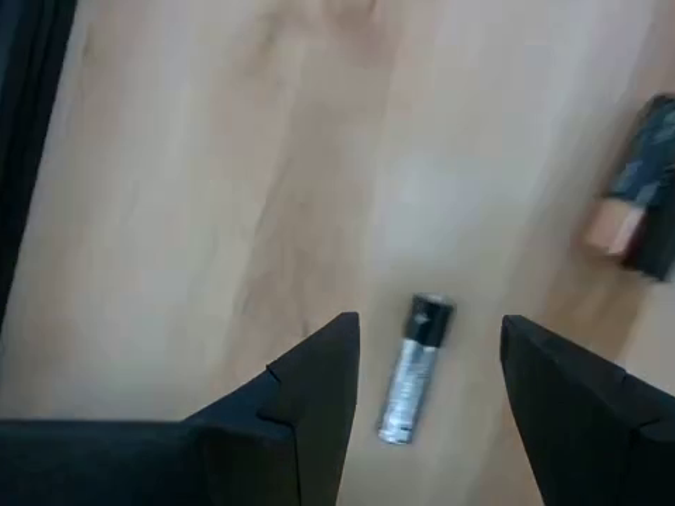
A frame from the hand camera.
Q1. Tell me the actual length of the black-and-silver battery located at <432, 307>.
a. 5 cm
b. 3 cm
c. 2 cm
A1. a. 5 cm

